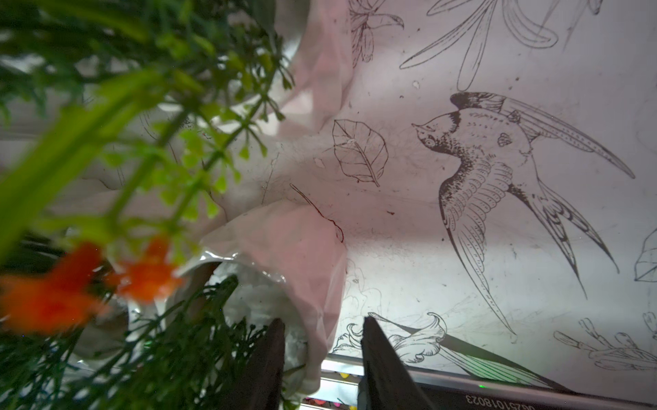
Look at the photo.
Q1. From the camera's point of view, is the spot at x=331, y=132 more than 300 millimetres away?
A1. No

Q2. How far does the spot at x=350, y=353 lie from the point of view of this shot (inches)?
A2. 7.4 inches

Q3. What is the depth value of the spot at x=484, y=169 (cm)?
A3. 14.5 centimetres

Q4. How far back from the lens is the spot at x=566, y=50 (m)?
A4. 0.127 metres

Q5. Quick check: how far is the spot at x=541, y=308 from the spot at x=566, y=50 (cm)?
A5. 14.8 centimetres

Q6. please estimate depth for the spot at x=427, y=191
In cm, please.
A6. 15.4 centimetres

